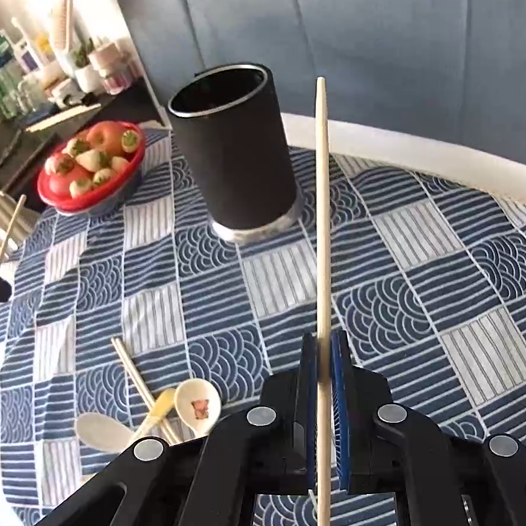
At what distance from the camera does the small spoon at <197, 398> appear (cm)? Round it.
29 cm.
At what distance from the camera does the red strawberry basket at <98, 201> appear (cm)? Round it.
41 cm.
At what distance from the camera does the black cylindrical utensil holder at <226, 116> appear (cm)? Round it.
28 cm.
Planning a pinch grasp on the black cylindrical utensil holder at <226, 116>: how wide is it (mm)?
97 mm.
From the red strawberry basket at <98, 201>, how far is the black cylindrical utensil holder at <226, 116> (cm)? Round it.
25 cm.
